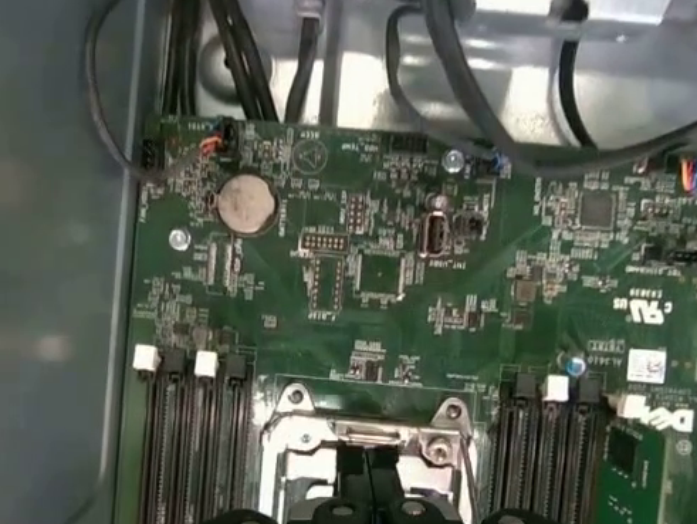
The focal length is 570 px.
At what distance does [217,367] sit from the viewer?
18.9 centimetres

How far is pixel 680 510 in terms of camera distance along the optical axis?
20.1 centimetres

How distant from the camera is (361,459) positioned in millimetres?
150

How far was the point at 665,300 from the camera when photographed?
20.0cm

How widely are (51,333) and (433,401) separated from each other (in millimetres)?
125

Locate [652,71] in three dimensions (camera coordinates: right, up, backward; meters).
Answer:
(0.114, 0.072, -0.212)

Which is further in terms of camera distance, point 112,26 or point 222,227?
point 222,227

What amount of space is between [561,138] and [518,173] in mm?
27

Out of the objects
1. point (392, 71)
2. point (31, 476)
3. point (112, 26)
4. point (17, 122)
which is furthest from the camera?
point (392, 71)

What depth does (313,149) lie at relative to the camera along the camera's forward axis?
19.9cm

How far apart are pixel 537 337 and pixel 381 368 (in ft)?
0.18

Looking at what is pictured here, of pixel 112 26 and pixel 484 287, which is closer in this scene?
pixel 112 26

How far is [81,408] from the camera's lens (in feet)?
0.58

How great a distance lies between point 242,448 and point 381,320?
0.07 m

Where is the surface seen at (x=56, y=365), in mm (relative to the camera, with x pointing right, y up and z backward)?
(-83, -29, -157)

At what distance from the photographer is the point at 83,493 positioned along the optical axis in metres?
0.18

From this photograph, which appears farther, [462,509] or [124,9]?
[462,509]

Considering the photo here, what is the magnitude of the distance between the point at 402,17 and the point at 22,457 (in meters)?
0.19

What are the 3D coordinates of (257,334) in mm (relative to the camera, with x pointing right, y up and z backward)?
(-32, -26, -200)

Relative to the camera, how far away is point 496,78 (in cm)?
21.2

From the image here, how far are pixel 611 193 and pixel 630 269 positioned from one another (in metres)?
0.03

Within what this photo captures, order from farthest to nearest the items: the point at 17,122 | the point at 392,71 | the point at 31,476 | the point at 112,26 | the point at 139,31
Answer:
the point at 392,71
the point at 139,31
the point at 112,26
the point at 31,476
the point at 17,122

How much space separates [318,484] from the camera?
19.4 centimetres
